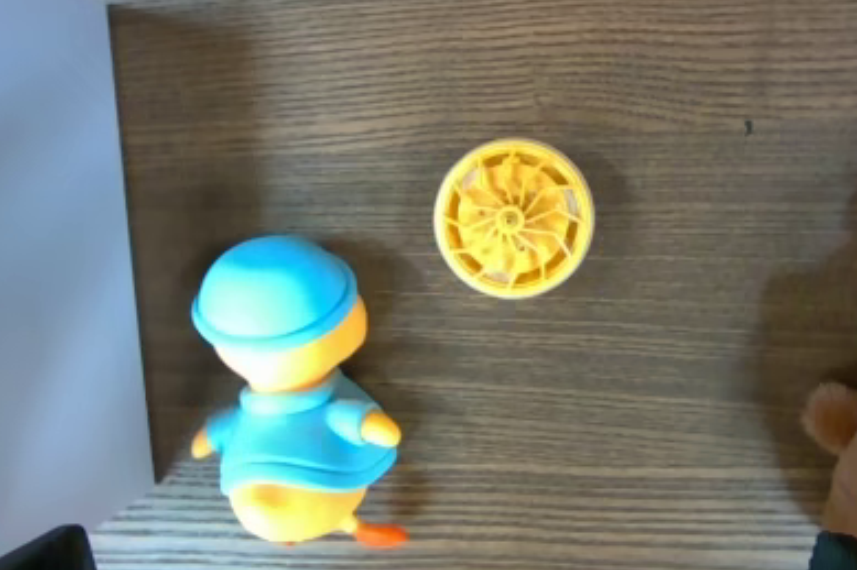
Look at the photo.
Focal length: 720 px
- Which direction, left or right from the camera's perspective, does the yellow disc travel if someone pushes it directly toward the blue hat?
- left
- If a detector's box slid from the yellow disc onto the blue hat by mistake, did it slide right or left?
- left
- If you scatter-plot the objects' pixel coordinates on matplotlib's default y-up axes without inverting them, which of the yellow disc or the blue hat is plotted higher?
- the blue hat
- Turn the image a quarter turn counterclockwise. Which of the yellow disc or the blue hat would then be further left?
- the yellow disc
